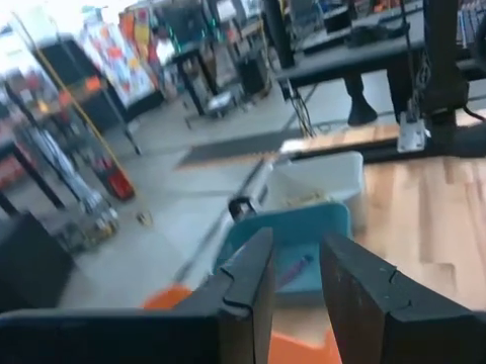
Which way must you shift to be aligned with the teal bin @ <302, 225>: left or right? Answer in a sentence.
Horizontally, the teal bin @ <302, 225> is offset from the gripper to the right.

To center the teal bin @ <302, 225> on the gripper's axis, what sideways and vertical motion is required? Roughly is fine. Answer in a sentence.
The alignment correction needed for the teal bin @ <302, 225> in the end effector's frame is 4 cm to the right and 19 cm down.

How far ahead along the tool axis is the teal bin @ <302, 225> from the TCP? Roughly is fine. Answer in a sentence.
In the pointing direction, the distance still to close between the jaws and the teal bin @ <302, 225> is 39 cm.

